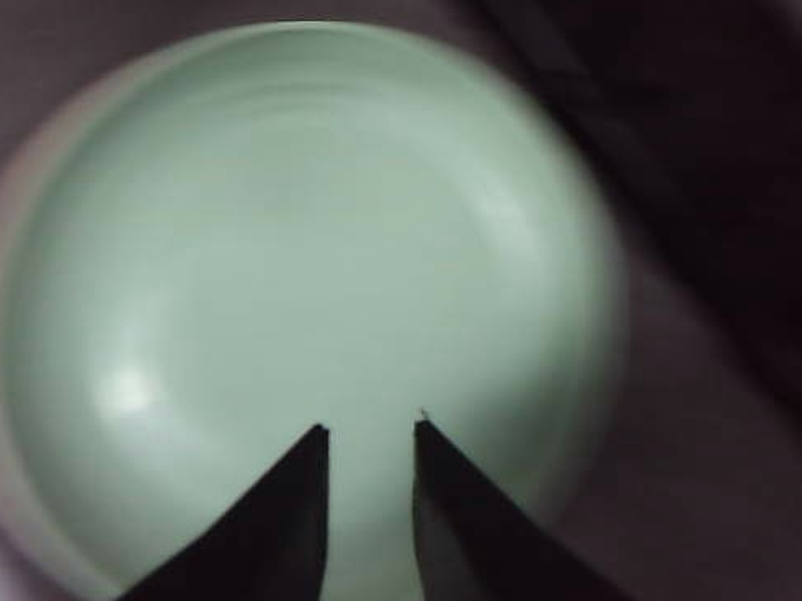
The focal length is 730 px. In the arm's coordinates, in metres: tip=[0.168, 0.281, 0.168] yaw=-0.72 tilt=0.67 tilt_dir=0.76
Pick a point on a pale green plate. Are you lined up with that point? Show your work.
Pale green plate: at (288, 226)
Where the gripper would land if it went straight down: (336, 474)
Offset right in the picture ≈ -0.021 m
Offset up in the picture ≈ 0.091 m
Picture right, in the arm's axes = (cos(yaw), sin(yaw)) = (cos(-0.72), sin(-0.72)) = (0.752, -0.659)
Picture up, in the arm's axes = (-sin(yaw), cos(yaw)) = (0.659, 0.752)
Move = offset right × picture right + offset up × picture up = -0.021 × (0.752, -0.659) + 0.091 × (0.659, 0.752) = (0.044, 0.082) m
Target = tip + move = (0.168, 0.281) + (0.044, 0.082) = (0.212, 0.363) m
Distance to move = √(0.044² + 0.082²) = 0.093 m
Lined up (within 0.02 m)? 0.093 ≥ 0.02, so no
